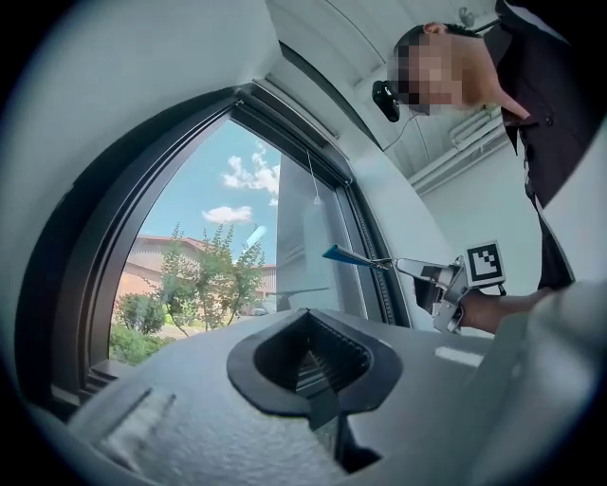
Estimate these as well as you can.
range delta the point at (403, 189) minus the point at (432, 273)	0.38 metres
range delta the point at (381, 195) minus the point at (369, 249)	0.10 metres
range delta the point at (340, 209) minus the point at (245, 124)	0.28 metres
distance camera to the point at (392, 240)	0.56 metres
